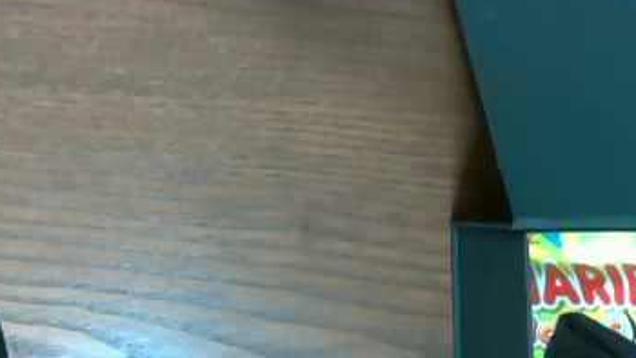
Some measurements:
From the camera's viewpoint, is the surface at (380, 244) closer in than the surface at (520, 168)? Yes or no?
no
please estimate depth for the surface at (133, 271)
I need it in mm.
318 millimetres
I want to know how far the surface at (473, 189) is from the camera. I need it in mm.
341 millimetres
Along the viewing direction, how far away is the surface at (604, 300)? I need it in mm.
323 millimetres
